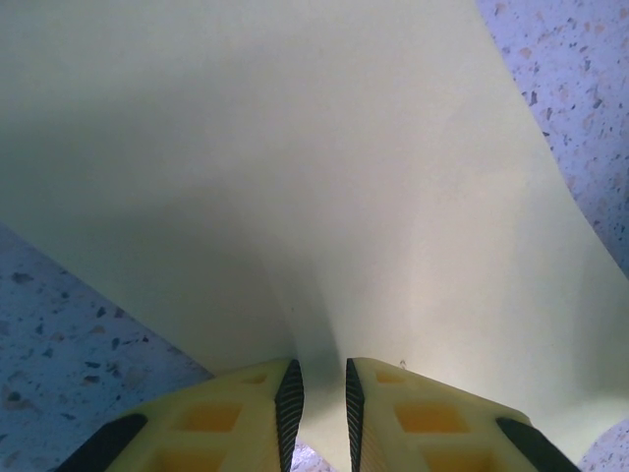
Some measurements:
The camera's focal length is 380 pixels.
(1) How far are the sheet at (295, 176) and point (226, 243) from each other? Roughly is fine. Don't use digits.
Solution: two centimetres
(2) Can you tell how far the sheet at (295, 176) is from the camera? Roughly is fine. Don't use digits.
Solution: eight centimetres
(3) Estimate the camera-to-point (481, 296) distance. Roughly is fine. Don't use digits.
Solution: eleven centimetres
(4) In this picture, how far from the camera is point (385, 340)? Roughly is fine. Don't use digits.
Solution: ten centimetres
